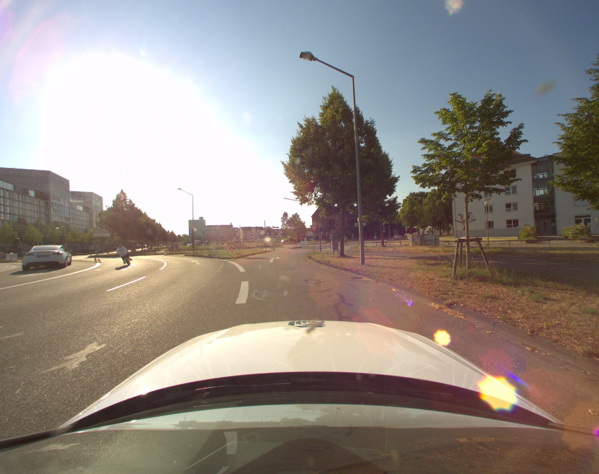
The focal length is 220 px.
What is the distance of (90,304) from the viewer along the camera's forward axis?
5.72m

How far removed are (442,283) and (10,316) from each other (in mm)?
10553

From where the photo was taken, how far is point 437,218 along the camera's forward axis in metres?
79.8

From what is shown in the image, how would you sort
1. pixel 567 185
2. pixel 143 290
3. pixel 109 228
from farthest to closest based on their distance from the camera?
pixel 109 228
pixel 567 185
pixel 143 290

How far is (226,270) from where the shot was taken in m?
12.0

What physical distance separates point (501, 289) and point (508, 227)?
42.9 metres

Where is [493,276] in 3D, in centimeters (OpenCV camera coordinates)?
(539, 114, 636)

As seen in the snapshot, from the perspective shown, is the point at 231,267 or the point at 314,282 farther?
the point at 231,267

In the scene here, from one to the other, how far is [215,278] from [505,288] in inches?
377

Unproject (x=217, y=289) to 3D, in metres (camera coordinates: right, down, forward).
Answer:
(-2.69, 1.66, 7.02)

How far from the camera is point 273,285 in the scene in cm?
743

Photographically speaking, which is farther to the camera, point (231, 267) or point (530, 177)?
point (530, 177)

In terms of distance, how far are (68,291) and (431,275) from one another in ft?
39.8

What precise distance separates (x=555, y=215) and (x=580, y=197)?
117 ft

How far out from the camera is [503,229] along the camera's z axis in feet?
123

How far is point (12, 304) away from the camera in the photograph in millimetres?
5941

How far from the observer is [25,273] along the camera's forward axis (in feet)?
43.7

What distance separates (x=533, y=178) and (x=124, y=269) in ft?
173

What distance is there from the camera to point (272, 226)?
33.4m

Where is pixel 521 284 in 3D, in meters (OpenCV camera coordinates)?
(5.69, 1.25, 5.84)

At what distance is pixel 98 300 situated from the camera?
6.17 metres

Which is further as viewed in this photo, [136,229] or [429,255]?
[136,229]

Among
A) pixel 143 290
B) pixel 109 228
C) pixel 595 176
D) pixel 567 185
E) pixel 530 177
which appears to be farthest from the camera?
pixel 109 228
